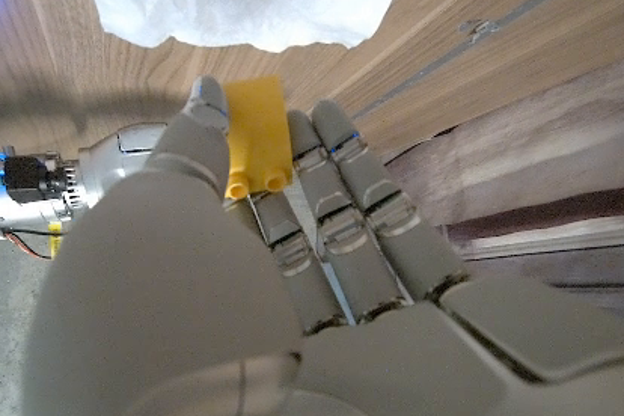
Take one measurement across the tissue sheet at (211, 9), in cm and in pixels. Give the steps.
Real span ≈ 19.4 cm
Edges: (97, 9), (388, 9)
Span in the image = 388 - 97 = 291 px
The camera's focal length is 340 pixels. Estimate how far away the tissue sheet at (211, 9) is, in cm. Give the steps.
Depth = focal length * real span / span in the image = 340 * 19.4 / 291 = 22.7 cm
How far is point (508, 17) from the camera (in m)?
0.29
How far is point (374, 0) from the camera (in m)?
0.23
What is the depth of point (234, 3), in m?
0.23
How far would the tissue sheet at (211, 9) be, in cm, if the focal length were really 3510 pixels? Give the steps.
Depth = focal length * real span / span in the image = 3510 * 19.4 / 291 = 234.0 cm
